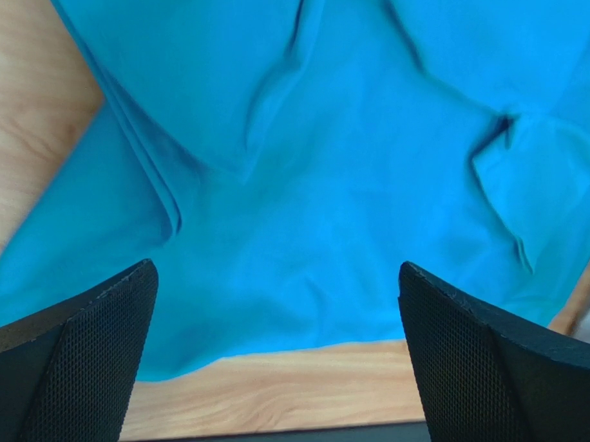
(1) Estimate how much forward motion is left before the fingertips come level with the teal cloth located at (354, 125).
Solution: 125 millimetres forward.
(2) Relative to where the hand is now, is the teal cloth located at (354, 125) left or right?
Solution: Should be right.
